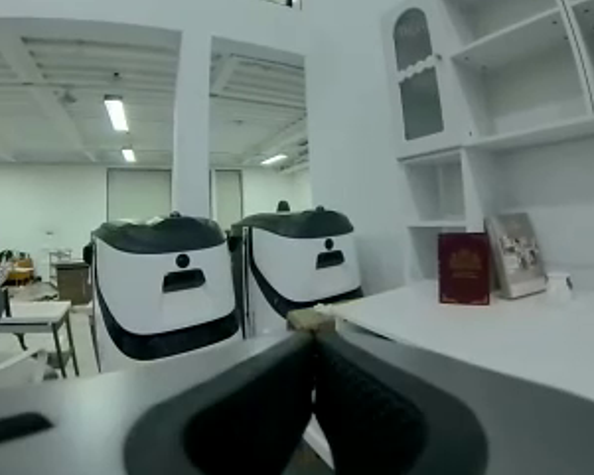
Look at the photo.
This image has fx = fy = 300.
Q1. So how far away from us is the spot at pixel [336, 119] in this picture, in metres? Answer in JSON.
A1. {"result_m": 1.912}

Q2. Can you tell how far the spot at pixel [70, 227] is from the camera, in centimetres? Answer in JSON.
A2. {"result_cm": 484.9}

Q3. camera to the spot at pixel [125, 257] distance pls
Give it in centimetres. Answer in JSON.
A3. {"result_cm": 103.1}

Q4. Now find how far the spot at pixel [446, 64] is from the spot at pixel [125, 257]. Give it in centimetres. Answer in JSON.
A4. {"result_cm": 134.5}

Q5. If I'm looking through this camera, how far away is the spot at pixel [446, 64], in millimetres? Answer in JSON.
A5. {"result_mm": 840}

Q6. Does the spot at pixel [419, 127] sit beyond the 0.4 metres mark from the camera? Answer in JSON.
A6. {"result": true}

